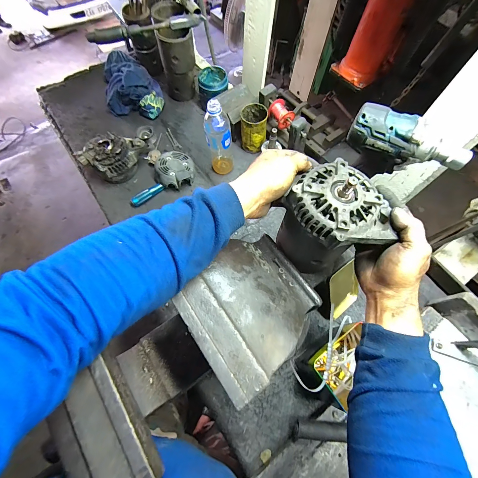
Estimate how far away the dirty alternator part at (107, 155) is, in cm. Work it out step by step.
Edge pixels: (88, 140), (135, 172)
Actual size ≈ 16.0 cm
Size in the image = √((135 − 88)² + (172 − 140)²) = 57 px
Focal length ≈ 240 px
Depth = focal length × actual size ÷ size in the image = 240 × 16.0 ÷ 57 = 67.4 cm
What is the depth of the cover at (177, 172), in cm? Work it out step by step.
Edge pixels: (154, 170), (195, 170)
Actual size ≈ 11.6 cm
Size in the image = 195 − 154 = 41 px
Depth = focal length × actual size ÷ size in the image = 240 × 11.6 ÷ 41 = 67.9 cm
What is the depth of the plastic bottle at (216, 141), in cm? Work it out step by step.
Edge pixels: (212, 98), (224, 174)
Actual size ≈ 19.9 cm
Size in the image = √((224 − 212)² + (174 − 98)²) = 77 px
Depth = focal length × actual size ÷ size in the image = 240 × 19.9 ÷ 77 = 62.0 cm
